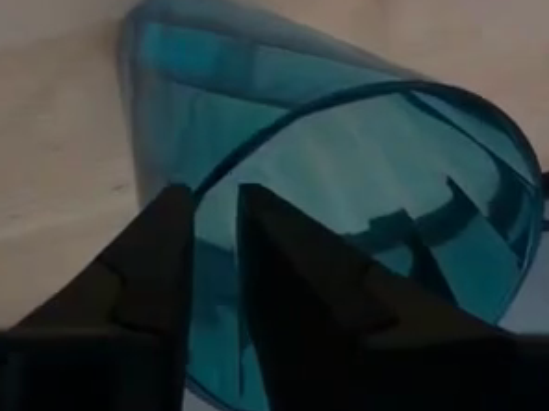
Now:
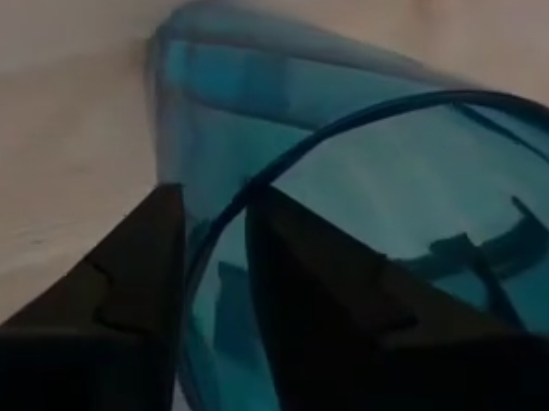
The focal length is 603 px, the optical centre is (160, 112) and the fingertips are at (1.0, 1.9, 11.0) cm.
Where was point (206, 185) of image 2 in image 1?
[180, 159]
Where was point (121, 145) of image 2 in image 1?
[94, 121]
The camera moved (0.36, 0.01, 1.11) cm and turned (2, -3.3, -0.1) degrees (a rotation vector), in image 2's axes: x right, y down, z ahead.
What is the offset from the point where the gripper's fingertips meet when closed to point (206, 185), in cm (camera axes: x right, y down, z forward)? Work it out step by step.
Match in image 1: (180, 159)
Lens distortion: small
Without the rotation = (180, 159) rotated by (-2, 3.3, 0.1) degrees = (215, 181)
Disparity in x = 215 − 206 = 9 px, too small to triangulate
Depth ≈ 10.6 cm
Right of the camera = (x − centre x) × depth ÷ focal length = (206 − 160) × 10.6 ÷ 603 = 0.8 cm
Down from the camera = (y − centre y) × depth ÷ focal length = (185 − 112) × 10.6 ÷ 603 = 1.3 cm
From the fingertips = (right, down, depth) − fingertips = (0.8, 1.3, 10.6) − (1.0, 1.9, 11.0) = (-0.2, -0.6, -0.4) cm
Is that point where the fingertips would close? yes
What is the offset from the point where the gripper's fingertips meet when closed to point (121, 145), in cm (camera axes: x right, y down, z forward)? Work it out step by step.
Match in image 1: (94, 121)
Lens distortion: small
Without the rotation = (94, 121) rotated by (-2, 3.3, 0.1) degrees = (129, 142)
Disparity in x = 129 − 121 = 8 px, too small to triangulate
Depth ≈ 27.2 cm
Right of the camera = (x − centre x) × depth ÷ focal length = (121 − 160) × 27.2 ÷ 603 = -1.8 cm
Down from the camera = (y − centre y) × depth ÷ focal length = (145 − 112) × 27.2 ÷ 603 = 1.5 cm
From the fingertips = (right, down, depth) − fingertips = (-1.8, 1.5, 27.2) − (1.0, 1.9, 11.0) = (-2.8, -0.4, 16.2) cm
Is that point where the fingertips would close? no
